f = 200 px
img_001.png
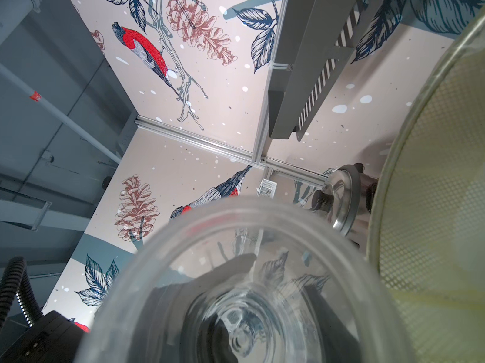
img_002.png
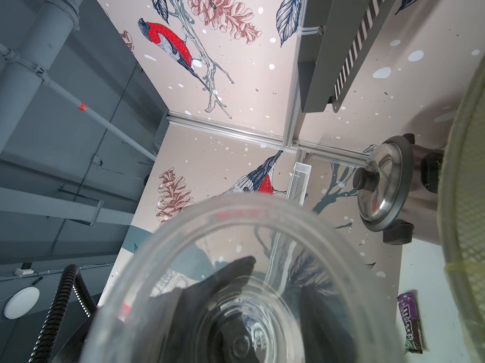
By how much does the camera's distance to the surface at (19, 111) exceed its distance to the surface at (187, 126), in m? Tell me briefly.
By about 0.380 m.
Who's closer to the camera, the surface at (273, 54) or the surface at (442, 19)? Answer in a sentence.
It looks like the surface at (442, 19) is nearer.
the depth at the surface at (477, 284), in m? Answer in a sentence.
It's roughly 0.108 m from the lens.
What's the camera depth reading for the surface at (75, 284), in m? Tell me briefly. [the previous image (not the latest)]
0.711 m, roughly.
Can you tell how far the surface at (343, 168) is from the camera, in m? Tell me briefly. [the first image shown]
Looks like 0.511 m.
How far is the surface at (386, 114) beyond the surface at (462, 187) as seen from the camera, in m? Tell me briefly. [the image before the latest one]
Approximately 0.315 m.
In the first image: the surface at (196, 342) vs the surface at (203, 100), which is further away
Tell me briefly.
the surface at (203, 100)
